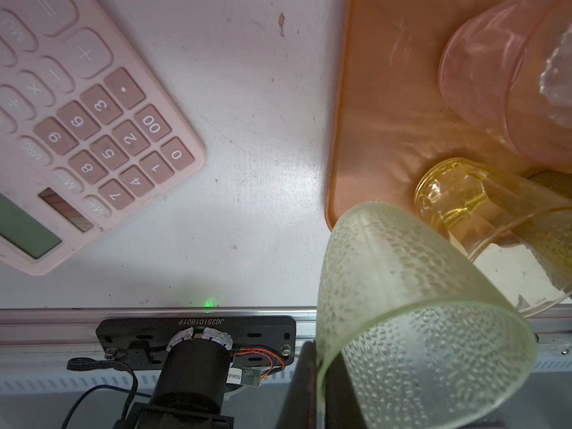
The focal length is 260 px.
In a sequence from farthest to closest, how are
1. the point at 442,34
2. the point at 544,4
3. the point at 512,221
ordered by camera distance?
the point at 442,34 → the point at 512,221 → the point at 544,4

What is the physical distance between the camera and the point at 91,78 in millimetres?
165

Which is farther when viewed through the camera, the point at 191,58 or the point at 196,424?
the point at 196,424

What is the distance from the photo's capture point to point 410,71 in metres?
0.163

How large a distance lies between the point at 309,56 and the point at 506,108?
4.53 inches

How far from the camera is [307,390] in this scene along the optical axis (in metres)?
0.070

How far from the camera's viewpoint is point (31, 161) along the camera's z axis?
0.181m

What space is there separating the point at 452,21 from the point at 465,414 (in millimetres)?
197

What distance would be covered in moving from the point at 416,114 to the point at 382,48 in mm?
49

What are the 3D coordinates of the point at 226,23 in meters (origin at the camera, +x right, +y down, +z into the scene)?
(-0.035, -0.107, 0.160)

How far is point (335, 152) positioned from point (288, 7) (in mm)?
88

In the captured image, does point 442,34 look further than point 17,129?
No

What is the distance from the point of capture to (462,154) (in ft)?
0.618

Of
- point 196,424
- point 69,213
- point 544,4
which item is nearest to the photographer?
point 544,4

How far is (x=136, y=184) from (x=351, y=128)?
0.155m

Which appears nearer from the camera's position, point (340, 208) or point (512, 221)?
point (512, 221)

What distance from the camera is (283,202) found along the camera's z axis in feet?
0.712

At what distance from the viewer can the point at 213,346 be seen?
0.913ft

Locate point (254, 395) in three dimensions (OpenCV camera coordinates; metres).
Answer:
(-0.040, 0.227, 0.355)

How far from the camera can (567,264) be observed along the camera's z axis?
13.7 cm

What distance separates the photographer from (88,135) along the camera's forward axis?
0.176m

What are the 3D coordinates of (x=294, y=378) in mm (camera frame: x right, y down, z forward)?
(3, 45, 76)

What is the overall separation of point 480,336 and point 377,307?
0.195ft
